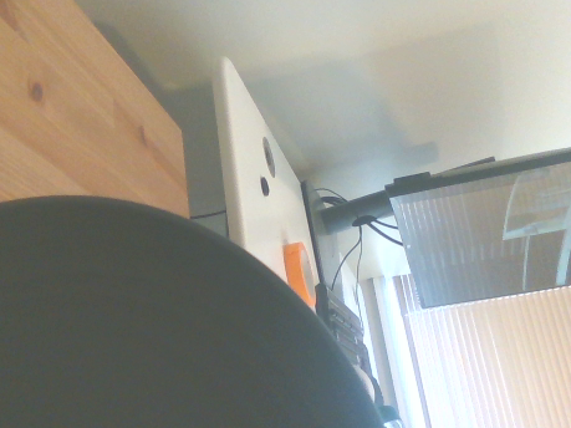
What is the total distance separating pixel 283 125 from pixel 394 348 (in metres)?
1.331

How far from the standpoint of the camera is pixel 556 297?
8.377 feet

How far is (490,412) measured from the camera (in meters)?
2.488

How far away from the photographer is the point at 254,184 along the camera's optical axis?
3.574ft

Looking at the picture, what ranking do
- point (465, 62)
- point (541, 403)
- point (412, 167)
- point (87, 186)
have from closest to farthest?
point (87, 186), point (465, 62), point (412, 167), point (541, 403)

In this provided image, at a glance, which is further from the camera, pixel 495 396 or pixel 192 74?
pixel 495 396

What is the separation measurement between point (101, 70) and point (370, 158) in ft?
3.813

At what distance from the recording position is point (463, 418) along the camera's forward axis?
8.217ft

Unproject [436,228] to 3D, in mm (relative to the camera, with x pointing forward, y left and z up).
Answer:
(1528, -301, -29)

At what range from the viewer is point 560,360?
2.487m

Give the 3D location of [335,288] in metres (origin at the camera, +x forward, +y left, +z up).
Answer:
(1.672, -0.110, -0.164)

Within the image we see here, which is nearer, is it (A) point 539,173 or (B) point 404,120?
(A) point 539,173

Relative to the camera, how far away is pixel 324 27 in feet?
4.025

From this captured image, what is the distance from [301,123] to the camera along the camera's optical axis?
153.0 cm

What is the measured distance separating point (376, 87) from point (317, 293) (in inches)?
15.94

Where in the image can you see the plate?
(83, 353)

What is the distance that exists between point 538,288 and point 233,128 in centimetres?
138.1

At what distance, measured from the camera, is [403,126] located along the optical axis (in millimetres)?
1612
